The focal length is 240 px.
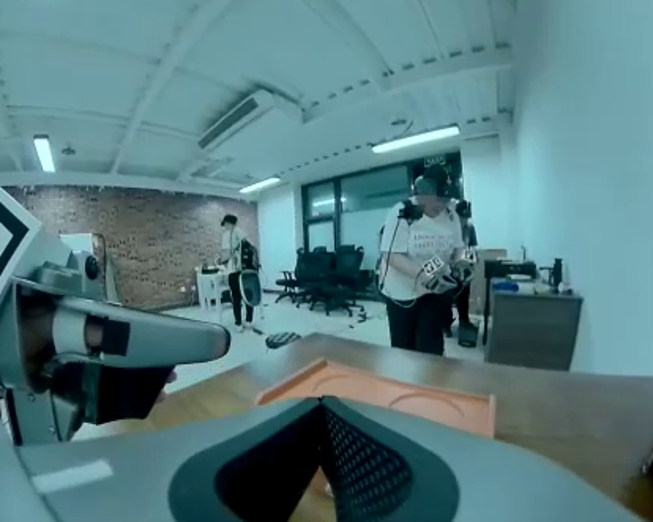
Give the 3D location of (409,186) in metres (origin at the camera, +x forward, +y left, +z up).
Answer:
(4.171, -1.496, 1.365)

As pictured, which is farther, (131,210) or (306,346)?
(131,210)

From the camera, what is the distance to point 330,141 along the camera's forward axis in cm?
393.1

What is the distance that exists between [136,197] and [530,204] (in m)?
6.159

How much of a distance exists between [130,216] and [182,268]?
150.9 cm

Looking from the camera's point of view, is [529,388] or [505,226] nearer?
[529,388]

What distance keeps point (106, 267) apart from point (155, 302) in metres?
1.240

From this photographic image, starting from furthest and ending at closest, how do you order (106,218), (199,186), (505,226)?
(199,186)
(106,218)
(505,226)

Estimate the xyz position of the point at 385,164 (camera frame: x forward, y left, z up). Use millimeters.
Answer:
(4394, -1122, 1852)

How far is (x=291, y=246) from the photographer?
5.386 m

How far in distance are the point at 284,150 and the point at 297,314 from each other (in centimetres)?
292.6

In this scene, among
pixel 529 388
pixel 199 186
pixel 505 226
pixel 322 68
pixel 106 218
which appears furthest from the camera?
pixel 199 186

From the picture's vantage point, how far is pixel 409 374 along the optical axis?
436 mm

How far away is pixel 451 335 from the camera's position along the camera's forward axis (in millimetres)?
2441

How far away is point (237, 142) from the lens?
312.1 cm

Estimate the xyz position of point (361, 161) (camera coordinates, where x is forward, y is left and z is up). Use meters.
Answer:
(4.502, -0.686, 1.942)

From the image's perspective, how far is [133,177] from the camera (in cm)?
386.0

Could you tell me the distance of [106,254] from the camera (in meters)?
3.318

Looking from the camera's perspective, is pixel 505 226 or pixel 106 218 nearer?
pixel 505 226

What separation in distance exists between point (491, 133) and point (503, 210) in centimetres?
117.6

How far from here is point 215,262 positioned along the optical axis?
5.324 meters

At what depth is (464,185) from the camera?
130.96 inches

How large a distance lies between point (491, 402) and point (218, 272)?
360.4 cm
